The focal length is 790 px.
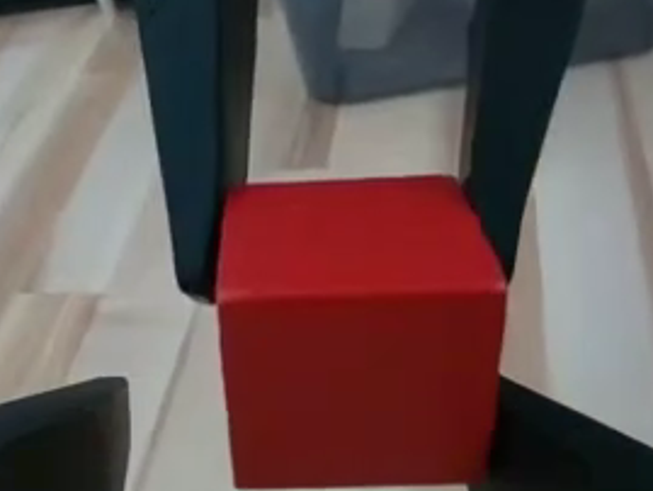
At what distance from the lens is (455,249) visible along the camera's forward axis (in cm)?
9.6

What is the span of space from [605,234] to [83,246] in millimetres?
224

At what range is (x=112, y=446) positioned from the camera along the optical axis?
9.4 cm

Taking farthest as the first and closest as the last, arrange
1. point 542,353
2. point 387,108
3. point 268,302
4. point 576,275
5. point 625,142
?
point 387,108 > point 625,142 > point 576,275 > point 542,353 > point 268,302

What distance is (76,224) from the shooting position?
0.37 m

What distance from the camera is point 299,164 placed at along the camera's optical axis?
1.252 ft

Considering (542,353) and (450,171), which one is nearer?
(542,353)

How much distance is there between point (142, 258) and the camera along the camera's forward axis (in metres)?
0.35

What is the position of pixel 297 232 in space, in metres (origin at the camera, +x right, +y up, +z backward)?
(-0.004, 0.002, -0.099)

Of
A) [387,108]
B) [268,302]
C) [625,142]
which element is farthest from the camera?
[387,108]

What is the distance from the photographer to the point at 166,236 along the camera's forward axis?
35.5 cm

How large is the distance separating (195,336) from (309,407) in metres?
0.22

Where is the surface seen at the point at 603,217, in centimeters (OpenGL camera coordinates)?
(10.6, 1.1, -32.5)

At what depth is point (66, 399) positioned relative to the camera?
9.2 cm

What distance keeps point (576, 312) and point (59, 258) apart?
0.731 ft

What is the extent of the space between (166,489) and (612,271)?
179 millimetres

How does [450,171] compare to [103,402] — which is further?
[450,171]

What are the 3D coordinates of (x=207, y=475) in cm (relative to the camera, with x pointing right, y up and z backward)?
(-4.1, -7.8, -26.1)

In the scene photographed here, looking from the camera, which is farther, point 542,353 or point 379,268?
point 542,353

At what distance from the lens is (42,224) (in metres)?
0.38

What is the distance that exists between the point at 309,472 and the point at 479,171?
0.146ft

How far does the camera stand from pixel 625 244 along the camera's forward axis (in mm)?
314

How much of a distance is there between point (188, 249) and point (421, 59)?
12.50 inches
